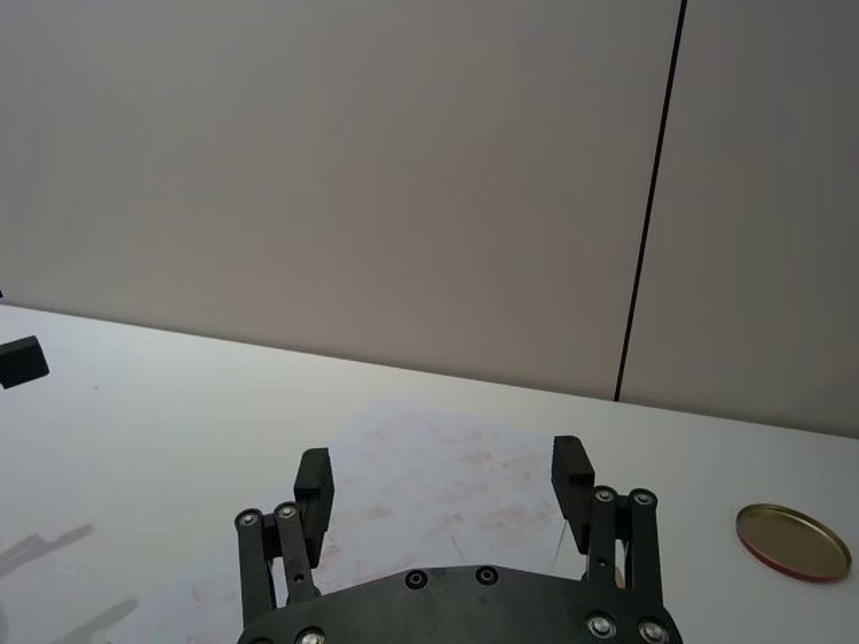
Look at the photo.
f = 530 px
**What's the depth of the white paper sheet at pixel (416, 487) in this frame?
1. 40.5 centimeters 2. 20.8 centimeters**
1.

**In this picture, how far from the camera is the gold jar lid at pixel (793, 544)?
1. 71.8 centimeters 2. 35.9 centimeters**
2.

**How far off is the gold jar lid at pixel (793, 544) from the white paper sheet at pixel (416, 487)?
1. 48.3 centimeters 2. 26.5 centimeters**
2.

